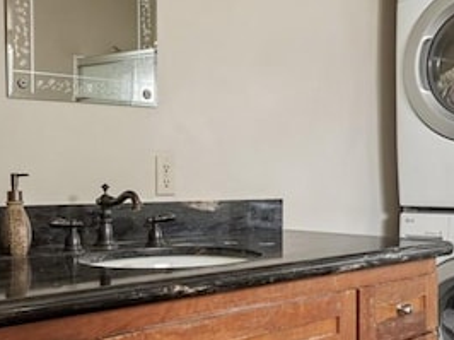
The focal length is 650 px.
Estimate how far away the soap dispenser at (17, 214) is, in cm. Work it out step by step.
Endpoints: (17, 172), (16, 257)
True span ~ 19.2 cm
Apparent span = sqrt((17 - 16)**2 + (257 - 172)**2) = 85 px
Distance from the camera = focal length * true span / apparent span = 650 * 19.2 / 85 = 146.8 cm
